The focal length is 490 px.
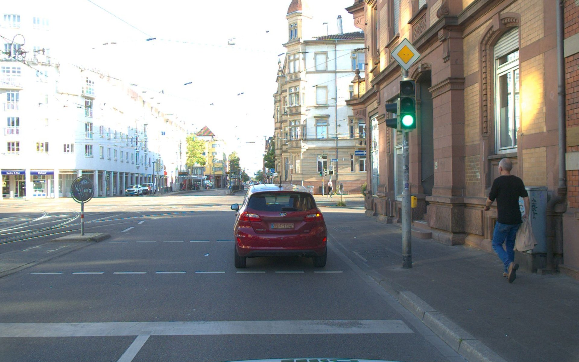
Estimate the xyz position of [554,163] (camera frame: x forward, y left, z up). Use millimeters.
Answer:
(7620, -4074, 223)

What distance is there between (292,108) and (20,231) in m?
45.9

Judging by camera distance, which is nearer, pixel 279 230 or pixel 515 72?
pixel 279 230

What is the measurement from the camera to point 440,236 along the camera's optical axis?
11413 mm

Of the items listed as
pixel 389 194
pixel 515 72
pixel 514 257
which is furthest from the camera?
pixel 389 194

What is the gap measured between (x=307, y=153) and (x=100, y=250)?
48817 mm

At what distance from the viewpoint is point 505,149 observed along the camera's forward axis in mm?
9721

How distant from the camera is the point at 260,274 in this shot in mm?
8199

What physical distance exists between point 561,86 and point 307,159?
51.8 meters

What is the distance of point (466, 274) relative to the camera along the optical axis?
7697mm

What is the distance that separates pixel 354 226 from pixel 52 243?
8.79 m

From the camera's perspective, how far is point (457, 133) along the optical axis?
35.5 feet

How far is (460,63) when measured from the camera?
10829 mm

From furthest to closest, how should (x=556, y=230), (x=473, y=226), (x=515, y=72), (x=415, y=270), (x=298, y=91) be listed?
(x=298, y=91)
(x=473, y=226)
(x=515, y=72)
(x=415, y=270)
(x=556, y=230)

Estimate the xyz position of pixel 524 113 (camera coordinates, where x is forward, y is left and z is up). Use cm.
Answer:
(842, -399, 106)

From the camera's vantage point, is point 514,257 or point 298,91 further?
point 298,91

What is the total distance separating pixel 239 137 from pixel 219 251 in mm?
28763

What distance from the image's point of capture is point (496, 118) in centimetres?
989

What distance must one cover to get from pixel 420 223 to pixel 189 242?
610 centimetres

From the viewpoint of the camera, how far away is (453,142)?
35.6ft

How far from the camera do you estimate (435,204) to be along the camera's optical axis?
11.8m

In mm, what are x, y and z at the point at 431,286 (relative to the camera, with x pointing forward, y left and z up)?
(6884, -1949, -1457)

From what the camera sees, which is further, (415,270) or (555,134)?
(415,270)
